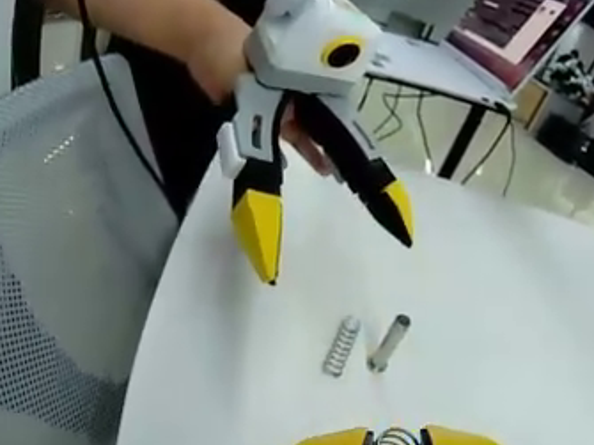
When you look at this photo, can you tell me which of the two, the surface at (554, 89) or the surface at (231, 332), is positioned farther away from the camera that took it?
It's the surface at (554, 89).

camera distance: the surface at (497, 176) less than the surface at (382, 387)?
no

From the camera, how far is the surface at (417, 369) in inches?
It's about 10.8 inches away.

